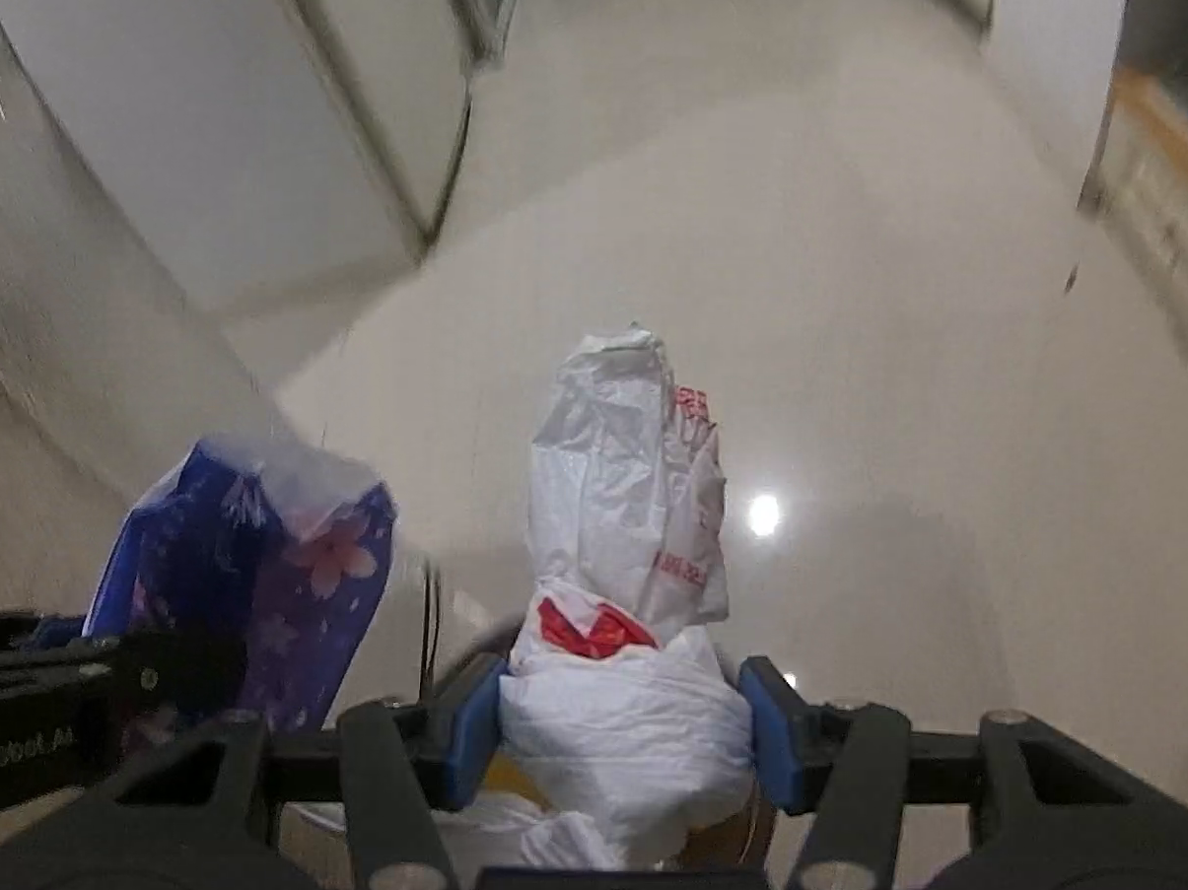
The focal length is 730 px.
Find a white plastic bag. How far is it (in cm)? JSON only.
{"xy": [629, 586], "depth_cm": 13.9}
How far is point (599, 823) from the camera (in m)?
0.111
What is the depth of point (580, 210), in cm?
111.8
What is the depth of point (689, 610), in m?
0.142
